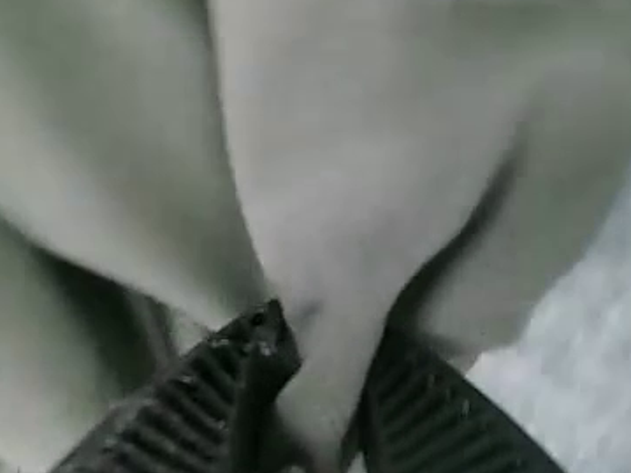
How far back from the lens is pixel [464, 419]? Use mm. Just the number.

103

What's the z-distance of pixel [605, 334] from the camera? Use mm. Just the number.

195

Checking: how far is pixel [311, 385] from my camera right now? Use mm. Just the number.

118

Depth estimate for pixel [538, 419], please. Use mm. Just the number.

214

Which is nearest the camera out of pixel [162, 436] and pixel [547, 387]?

pixel [162, 436]

